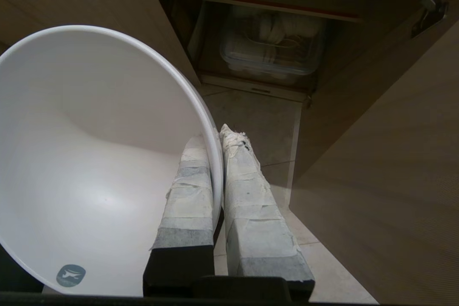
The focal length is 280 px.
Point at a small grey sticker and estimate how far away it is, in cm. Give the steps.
Position in the image: (70, 276)
Opposite edges: (60, 269), (80, 281)
Size in the image = √((80 - 60)² + (281 - 269)²) = 23 px
True size ≈ 1.2 cm
Depth = focal length · true size / size in the image = 280 · 1.2 / 23 = 14.6 cm
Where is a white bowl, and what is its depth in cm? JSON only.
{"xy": [81, 170], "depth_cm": 16.8}
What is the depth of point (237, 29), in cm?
85.6
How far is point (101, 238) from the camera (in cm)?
15.9
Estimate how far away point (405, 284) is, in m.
0.331
